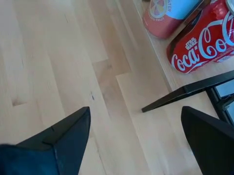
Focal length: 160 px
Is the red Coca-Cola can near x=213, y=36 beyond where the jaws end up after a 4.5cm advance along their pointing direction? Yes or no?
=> Yes
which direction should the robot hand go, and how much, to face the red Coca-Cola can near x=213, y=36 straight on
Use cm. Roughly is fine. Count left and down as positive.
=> [-10, -5]
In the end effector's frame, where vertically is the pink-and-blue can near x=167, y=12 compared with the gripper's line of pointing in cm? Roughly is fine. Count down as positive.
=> -8
